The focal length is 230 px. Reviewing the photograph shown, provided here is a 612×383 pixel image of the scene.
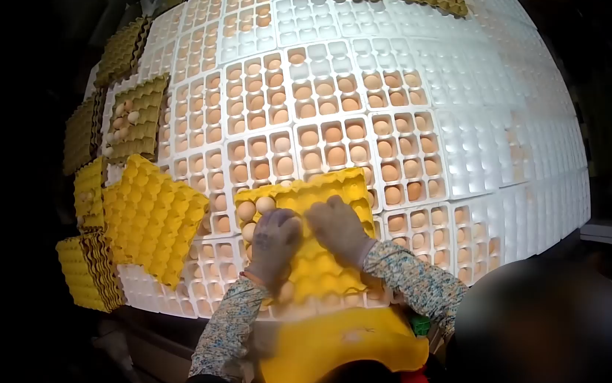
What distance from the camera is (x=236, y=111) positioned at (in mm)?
582

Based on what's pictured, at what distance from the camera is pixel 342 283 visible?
0.489 metres

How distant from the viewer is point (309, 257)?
0.503m

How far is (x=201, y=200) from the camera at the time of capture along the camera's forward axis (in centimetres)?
55.4

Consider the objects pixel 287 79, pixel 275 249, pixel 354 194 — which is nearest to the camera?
pixel 275 249

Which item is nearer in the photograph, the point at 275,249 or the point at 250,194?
the point at 275,249

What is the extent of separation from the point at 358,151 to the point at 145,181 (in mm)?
576

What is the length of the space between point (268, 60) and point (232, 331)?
0.674 meters

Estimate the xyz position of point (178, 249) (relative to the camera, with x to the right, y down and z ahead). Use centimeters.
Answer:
(-34.4, 15.3, 53.0)

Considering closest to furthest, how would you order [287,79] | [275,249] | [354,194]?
1. [275,249]
2. [354,194]
3. [287,79]

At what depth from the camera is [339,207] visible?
42.9cm

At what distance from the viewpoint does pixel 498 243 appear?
1.528 ft

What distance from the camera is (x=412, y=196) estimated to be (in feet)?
1.827

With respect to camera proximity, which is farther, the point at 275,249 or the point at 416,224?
the point at 416,224

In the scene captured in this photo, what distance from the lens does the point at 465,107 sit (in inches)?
19.56

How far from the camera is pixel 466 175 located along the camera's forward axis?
1.624ft

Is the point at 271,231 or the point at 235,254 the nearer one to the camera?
the point at 271,231

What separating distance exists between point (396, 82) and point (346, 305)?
24.01 inches

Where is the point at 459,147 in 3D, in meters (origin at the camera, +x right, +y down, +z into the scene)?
(0.411, -0.120, 0.501)

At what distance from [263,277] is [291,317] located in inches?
8.86

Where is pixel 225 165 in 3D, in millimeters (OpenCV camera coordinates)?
(-207, -66, 559)

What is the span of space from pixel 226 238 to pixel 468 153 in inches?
27.13

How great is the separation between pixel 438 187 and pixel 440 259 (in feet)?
0.649
